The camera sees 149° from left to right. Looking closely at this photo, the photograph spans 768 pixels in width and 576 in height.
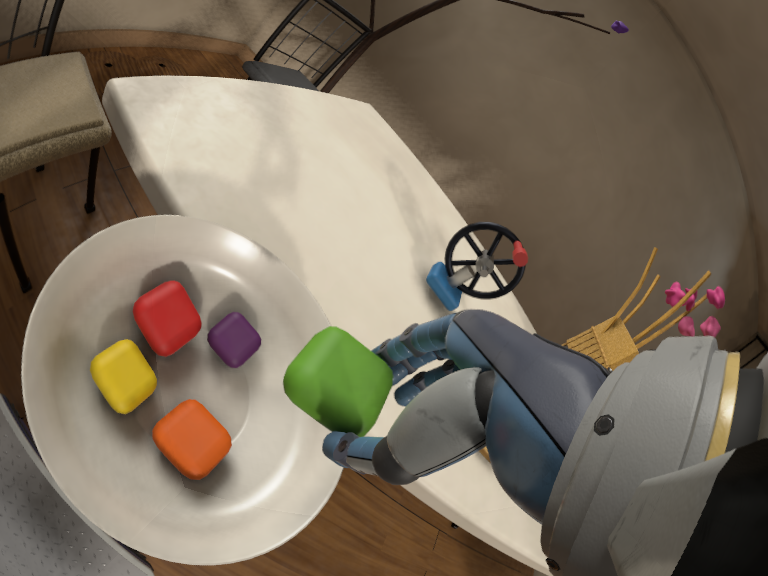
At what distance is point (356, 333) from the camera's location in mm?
392

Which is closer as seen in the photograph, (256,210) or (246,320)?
(246,320)

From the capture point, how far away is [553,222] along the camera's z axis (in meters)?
1.892

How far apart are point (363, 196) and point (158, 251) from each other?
45.8cm

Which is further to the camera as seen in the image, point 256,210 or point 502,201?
point 502,201

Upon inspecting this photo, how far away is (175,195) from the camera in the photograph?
0.877ft

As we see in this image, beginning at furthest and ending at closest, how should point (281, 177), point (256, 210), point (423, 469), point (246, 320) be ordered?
point (281, 177), point (256, 210), point (246, 320), point (423, 469)

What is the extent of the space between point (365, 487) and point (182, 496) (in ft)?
3.900

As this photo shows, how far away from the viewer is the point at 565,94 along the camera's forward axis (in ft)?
4.729

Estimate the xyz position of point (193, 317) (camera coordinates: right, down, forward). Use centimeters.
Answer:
(-15.2, 2.4, 20.1)

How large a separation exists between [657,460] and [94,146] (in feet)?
3.007

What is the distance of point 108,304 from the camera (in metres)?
0.159

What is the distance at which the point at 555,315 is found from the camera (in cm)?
219.7

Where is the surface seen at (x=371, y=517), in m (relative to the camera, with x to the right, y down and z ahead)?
(-0.054, 0.996, 1.010)

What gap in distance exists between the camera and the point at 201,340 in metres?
0.225

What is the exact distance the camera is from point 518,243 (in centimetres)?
49.5

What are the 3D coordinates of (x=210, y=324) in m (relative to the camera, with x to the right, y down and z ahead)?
(-0.159, 0.033, 0.236)

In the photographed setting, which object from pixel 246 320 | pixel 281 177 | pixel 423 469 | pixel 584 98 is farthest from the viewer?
pixel 584 98

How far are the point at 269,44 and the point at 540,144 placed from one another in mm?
1811

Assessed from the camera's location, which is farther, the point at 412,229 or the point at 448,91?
the point at 448,91

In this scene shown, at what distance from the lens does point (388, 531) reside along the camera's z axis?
1.018 meters

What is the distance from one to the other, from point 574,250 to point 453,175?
42.92 inches

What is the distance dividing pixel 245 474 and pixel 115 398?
11.7 cm
